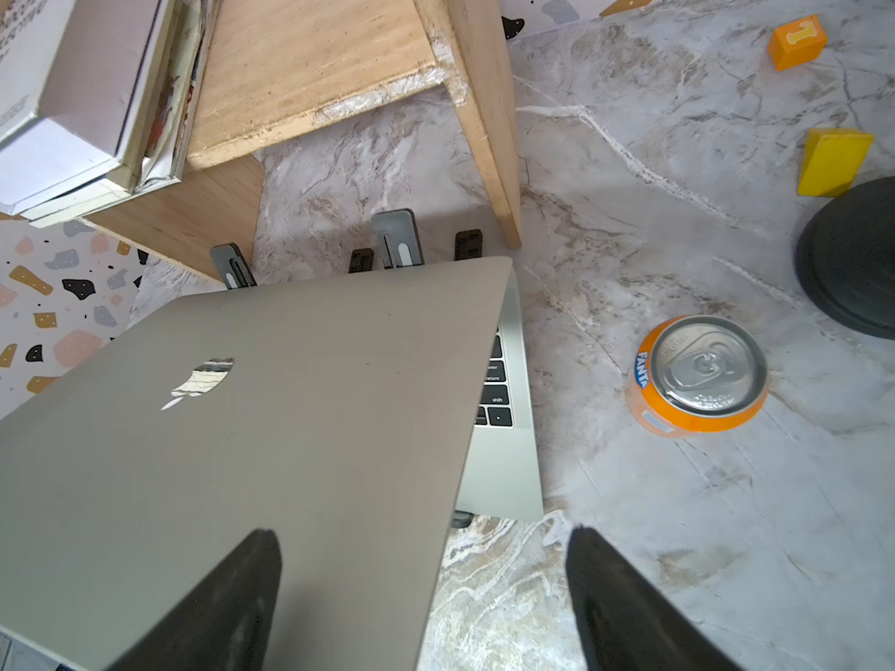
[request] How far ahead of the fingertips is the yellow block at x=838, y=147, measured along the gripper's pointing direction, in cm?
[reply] Approx. 25.5 centimeters.
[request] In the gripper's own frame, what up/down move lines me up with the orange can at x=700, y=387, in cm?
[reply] 3.0 centimeters down.
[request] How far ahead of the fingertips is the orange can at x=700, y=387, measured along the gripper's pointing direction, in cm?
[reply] Approx. 11.2 centimeters.
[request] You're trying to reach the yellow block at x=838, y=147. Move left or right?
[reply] right
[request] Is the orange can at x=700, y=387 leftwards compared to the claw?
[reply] No
